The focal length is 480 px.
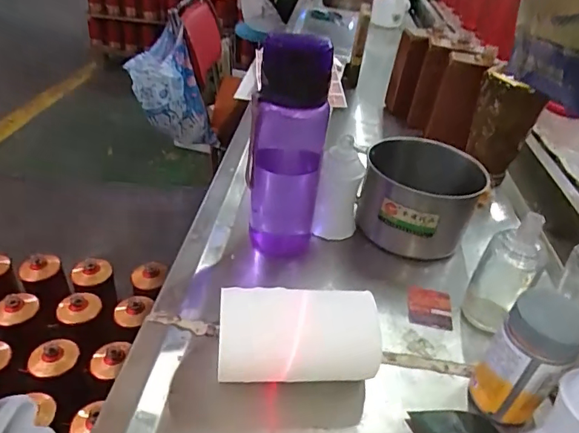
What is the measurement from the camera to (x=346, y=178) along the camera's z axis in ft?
1.674

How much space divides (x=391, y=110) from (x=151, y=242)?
827mm

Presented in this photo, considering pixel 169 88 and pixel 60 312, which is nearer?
pixel 60 312

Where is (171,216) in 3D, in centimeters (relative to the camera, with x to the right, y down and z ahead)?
(-37.1, 0.1, 150.7)

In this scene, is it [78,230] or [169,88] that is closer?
[169,88]

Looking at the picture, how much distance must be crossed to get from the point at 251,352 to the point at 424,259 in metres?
0.267

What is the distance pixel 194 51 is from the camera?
4.199 ft

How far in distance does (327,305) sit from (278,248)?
0.500 ft

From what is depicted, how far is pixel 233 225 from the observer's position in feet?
1.840

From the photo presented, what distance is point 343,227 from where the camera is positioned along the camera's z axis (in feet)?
1.887

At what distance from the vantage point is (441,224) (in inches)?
21.15

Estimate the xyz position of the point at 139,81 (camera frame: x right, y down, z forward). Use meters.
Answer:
(-0.357, -0.321, 1.142)

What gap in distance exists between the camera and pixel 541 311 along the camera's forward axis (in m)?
0.335

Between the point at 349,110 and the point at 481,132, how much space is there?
255mm

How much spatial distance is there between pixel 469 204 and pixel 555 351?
0.742 feet

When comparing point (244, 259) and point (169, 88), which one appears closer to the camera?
point (244, 259)

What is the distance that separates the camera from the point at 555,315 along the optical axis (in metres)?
0.330

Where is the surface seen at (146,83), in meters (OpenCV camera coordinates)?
(-0.340, -0.317, 1.136)

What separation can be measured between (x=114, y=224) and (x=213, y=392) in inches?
50.46

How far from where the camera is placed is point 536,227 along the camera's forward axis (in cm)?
42.1

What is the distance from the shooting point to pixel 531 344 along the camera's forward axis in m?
0.342

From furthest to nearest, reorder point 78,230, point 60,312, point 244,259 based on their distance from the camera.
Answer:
point 78,230
point 60,312
point 244,259

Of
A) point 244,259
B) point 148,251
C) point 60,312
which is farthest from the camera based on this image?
point 148,251
